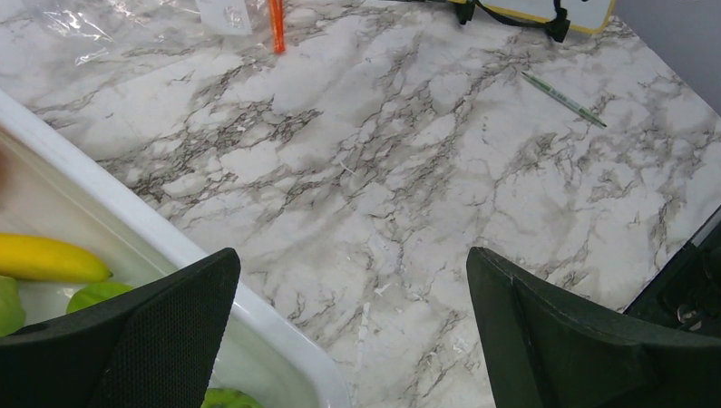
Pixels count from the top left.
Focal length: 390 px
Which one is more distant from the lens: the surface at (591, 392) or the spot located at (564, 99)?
the spot located at (564, 99)
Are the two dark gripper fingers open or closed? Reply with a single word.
Open
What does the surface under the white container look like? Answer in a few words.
White marble-patterned with grey veins
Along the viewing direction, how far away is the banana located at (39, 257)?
around 30.1 cm
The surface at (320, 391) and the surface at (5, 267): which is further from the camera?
the surface at (5, 267)
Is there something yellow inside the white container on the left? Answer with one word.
Yes
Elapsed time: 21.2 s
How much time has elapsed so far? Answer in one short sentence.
The elapsed time is 21.2 s.
